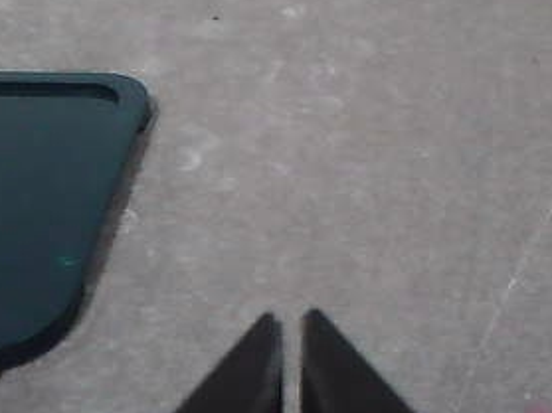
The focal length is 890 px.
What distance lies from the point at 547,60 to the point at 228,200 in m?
0.18

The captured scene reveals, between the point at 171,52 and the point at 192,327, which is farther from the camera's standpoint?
the point at 171,52

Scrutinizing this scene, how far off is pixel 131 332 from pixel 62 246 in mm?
46

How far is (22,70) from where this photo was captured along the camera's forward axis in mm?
414

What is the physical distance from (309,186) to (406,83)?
8.9cm

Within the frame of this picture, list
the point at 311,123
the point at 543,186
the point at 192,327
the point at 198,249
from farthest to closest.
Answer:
the point at 311,123 > the point at 543,186 > the point at 198,249 > the point at 192,327

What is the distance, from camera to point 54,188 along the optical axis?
0.34m

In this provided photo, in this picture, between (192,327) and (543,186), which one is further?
(543,186)

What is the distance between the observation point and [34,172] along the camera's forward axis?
34.4 cm

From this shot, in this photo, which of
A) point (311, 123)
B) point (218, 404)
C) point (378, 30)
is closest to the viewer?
point (218, 404)

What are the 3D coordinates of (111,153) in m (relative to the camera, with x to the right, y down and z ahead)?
(-0.064, -0.021, 0.349)

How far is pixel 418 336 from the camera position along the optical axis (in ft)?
0.92

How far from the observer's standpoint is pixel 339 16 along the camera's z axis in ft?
1.49

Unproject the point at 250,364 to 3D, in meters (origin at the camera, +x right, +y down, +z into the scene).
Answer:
(-0.003, 0.018, 0.106)

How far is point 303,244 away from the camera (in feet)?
1.03

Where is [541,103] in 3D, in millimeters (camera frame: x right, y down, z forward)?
(115, -45, 384)

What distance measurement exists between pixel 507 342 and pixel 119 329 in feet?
0.39

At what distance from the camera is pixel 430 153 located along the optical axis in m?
0.36

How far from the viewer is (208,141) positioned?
1.202 feet

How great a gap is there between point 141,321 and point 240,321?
0.103 feet

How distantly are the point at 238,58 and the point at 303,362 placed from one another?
32.6cm

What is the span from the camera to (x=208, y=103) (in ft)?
1.27

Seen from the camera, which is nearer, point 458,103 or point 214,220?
point 214,220
